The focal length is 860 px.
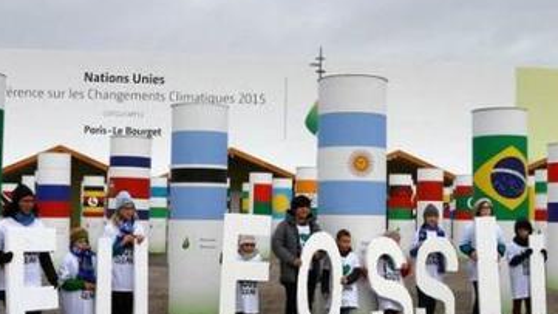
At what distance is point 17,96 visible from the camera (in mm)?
38512

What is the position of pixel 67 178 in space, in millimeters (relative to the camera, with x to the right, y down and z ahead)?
(-4856, 505, 20154)

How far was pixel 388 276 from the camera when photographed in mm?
10211

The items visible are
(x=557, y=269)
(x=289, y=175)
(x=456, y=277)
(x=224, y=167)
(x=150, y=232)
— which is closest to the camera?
(x=224, y=167)

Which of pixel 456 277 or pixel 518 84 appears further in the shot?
pixel 518 84

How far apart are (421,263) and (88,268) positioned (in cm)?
395

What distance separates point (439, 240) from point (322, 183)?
1.67 meters

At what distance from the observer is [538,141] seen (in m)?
39.6

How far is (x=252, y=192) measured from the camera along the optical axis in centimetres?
2788

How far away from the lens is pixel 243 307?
10.2m

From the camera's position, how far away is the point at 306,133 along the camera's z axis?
38.4 metres

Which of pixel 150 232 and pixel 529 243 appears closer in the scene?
pixel 529 243

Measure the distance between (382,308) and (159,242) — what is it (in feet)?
72.5

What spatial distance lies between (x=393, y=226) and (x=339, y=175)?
49.8 ft

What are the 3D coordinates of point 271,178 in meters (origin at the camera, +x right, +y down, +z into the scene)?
(-0.23, 0.75, 29.49)

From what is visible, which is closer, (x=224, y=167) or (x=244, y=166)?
(x=224, y=167)

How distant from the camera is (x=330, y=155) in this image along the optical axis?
1083cm

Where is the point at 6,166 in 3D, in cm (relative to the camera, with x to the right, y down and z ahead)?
(-1072, 38, 3478)

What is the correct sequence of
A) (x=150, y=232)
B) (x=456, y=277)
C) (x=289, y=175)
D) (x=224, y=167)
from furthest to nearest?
(x=289, y=175)
(x=150, y=232)
(x=456, y=277)
(x=224, y=167)

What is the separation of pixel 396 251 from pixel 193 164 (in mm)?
4234

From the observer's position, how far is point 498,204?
42.5 feet

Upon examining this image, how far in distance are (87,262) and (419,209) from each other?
821 inches

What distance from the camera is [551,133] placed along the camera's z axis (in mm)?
39977
